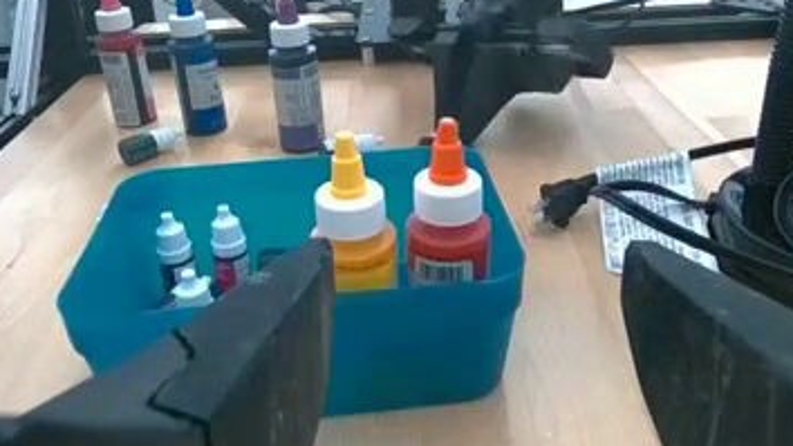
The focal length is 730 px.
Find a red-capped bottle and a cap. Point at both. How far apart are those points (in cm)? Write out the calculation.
Red-capped bottle: pixel (449, 225), depth ≈ 27.6 cm
Cap: pixel (350, 205), depth ≈ 26.9 cm
Difference in the image plane ≈ 3.7 cm
Depth difference = 27.6 − 26.9 = 0.7 cm
Straight-line distance = √(difference in the image plane² + depth difference²) = √(3.7² + 0.7²) = 3.8 cm
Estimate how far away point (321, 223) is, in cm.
27.2
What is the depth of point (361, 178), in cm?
27.2
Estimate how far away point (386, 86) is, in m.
0.671
